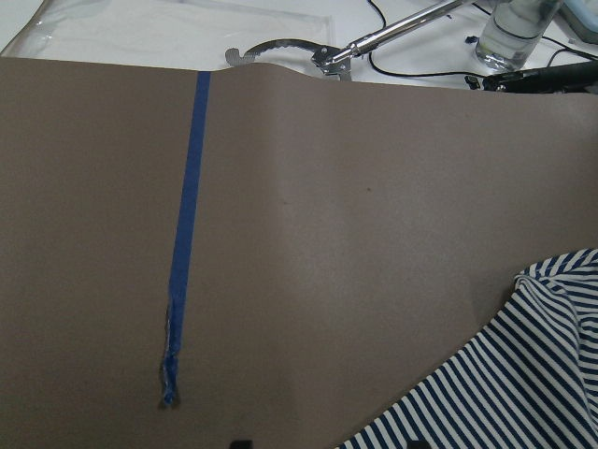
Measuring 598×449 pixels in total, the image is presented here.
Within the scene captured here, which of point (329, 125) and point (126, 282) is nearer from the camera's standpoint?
point (126, 282)

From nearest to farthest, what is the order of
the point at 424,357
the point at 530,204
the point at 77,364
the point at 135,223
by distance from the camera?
the point at 77,364 → the point at 424,357 → the point at 135,223 → the point at 530,204

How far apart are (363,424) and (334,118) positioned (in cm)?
22.0

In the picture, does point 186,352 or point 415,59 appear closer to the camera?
point 186,352

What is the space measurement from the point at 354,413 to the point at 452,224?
0.472 feet

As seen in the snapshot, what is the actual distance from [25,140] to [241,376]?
0.710 feet

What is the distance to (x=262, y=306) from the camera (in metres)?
0.25

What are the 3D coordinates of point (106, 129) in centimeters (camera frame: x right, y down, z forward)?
(-13.6, -6.8, 30.5)

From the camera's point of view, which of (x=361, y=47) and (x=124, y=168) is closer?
(x=124, y=168)

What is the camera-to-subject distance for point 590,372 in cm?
24.9

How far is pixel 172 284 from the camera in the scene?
247 millimetres

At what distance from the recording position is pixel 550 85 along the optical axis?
0.48 m

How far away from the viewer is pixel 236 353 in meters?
0.23

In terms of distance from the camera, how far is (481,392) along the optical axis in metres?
0.23

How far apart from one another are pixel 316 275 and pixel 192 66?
36.0 centimetres

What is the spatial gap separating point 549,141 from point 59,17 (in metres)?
0.56

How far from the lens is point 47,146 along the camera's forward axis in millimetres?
291

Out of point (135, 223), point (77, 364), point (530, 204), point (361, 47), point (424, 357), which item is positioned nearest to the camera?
point (77, 364)

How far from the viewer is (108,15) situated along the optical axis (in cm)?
54.8

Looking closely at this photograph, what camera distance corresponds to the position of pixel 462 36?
2.045 ft

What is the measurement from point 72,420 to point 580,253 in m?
0.32

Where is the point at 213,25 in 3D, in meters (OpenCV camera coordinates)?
(-0.112, -0.261, 0.563)

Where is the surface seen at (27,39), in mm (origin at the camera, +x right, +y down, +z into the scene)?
(-317, -218, 504)
